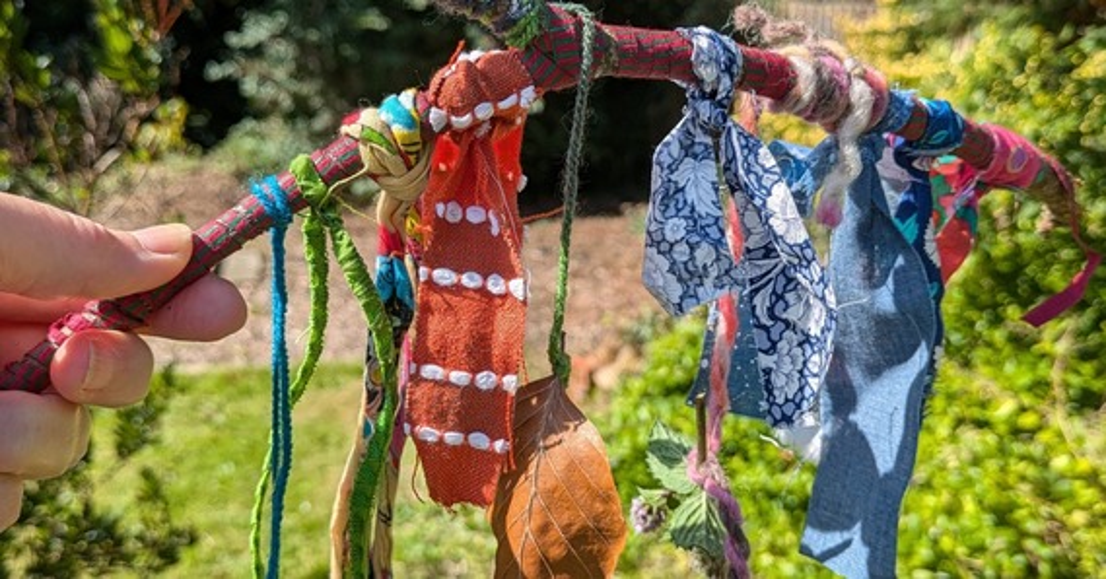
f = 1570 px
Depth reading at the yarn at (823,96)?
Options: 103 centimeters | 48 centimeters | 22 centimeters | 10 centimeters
48 centimeters
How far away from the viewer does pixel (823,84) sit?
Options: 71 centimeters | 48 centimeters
48 centimeters
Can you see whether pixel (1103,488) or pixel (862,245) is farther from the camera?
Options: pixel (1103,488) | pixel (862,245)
pixel (1103,488)
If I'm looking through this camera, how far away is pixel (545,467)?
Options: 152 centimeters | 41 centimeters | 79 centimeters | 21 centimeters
41 centimeters
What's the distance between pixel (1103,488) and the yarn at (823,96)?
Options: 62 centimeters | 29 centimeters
29 centimeters
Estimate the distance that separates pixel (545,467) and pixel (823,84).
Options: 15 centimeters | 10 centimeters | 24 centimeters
15 centimeters
